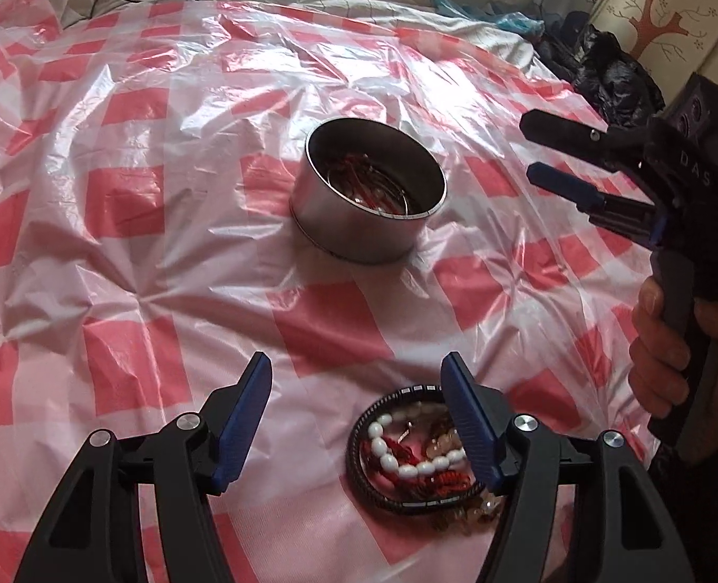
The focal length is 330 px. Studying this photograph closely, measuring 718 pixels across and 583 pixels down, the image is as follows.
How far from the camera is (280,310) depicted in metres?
0.172

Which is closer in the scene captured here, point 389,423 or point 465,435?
point 465,435

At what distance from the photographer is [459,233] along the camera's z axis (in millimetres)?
253

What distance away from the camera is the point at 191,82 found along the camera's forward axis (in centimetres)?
23.1

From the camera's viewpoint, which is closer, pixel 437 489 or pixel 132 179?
pixel 437 489

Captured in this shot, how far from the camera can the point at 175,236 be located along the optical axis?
0.556ft

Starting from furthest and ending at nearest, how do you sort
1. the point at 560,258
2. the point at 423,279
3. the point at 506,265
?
the point at 560,258, the point at 506,265, the point at 423,279

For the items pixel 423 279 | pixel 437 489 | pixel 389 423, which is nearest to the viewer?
pixel 437 489

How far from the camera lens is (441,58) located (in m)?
0.506

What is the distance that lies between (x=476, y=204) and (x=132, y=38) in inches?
18.47

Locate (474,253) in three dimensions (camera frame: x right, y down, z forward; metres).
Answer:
(0.092, -0.030, 0.247)

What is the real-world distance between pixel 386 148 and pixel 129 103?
0.222m

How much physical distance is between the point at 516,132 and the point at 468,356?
39.3 centimetres

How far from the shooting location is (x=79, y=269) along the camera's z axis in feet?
0.438

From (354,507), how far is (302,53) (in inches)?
18.35

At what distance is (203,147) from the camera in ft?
0.648

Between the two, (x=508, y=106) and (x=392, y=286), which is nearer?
(x=392, y=286)

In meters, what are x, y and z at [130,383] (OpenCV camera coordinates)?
(-0.108, 0.045, 0.123)

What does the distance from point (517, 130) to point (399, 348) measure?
42.4cm

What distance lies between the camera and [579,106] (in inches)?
24.01

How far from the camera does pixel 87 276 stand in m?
0.135

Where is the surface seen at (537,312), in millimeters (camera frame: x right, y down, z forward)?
(146, 19, 236)

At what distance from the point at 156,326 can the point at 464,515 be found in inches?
7.55
